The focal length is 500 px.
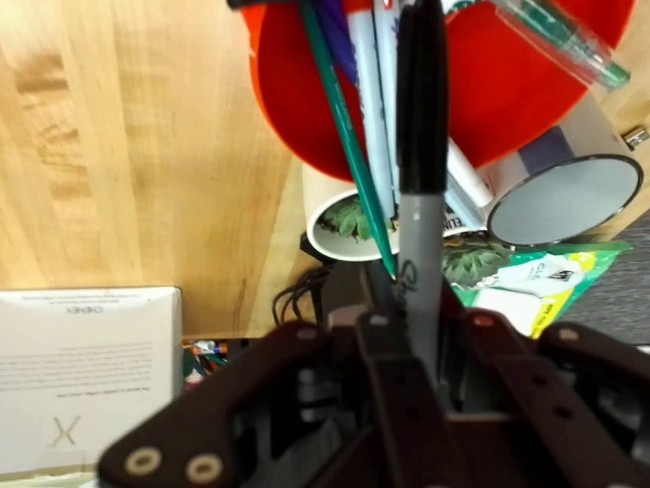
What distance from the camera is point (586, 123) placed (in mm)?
231

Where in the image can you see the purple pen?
(334, 33)

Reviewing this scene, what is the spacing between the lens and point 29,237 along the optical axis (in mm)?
371

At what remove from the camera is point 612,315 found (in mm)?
3548

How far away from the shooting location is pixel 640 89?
322 mm

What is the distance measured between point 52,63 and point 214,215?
0.15 metres

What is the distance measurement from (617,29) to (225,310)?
0.41 metres

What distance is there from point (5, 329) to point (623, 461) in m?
0.46

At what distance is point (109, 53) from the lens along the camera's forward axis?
0.833 feet

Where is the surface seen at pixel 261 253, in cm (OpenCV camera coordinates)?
(-5.5, 0.8, 42.7)

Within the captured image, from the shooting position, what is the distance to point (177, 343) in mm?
442

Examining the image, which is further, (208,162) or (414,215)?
(208,162)

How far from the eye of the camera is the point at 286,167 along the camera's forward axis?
340mm

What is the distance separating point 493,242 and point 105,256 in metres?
0.30

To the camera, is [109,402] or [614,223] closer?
[109,402]

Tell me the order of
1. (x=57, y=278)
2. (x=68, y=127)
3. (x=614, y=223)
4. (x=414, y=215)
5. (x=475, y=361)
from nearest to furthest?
(x=475, y=361) < (x=414, y=215) < (x=68, y=127) < (x=57, y=278) < (x=614, y=223)

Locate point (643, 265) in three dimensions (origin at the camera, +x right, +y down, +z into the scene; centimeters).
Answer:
(190.2, 12.8, 301.4)

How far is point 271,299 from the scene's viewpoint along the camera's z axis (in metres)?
0.50
